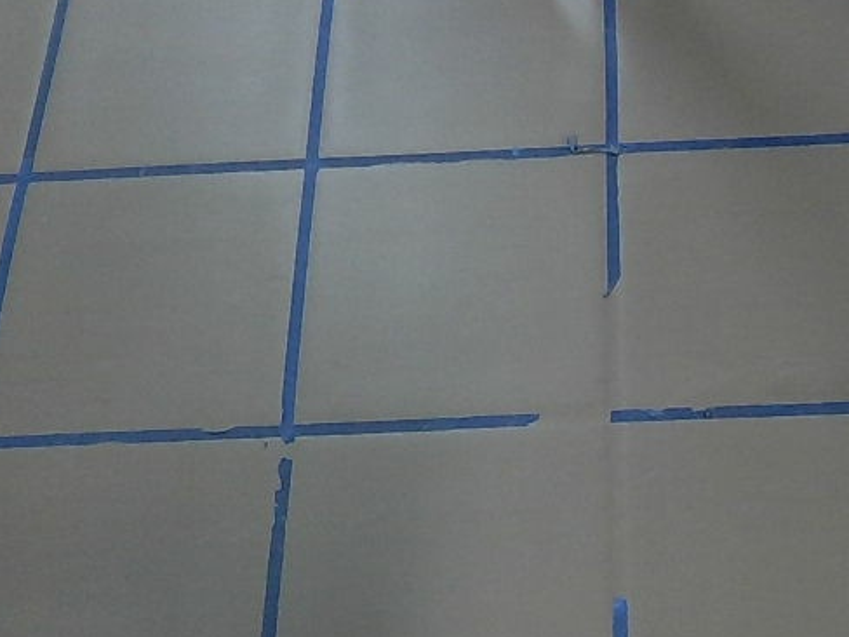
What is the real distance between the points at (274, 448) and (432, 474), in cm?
12.1
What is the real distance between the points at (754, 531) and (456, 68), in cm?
47.9
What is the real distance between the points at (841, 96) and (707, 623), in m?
0.456
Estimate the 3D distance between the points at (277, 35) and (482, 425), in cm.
42.3
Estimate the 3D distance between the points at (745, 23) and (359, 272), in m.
0.391
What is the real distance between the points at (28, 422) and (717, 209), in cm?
54.7
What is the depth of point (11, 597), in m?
0.852
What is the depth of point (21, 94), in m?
1.042
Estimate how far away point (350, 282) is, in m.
0.944
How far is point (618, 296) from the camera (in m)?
0.924
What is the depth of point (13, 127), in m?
1.030
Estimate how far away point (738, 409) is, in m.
0.877
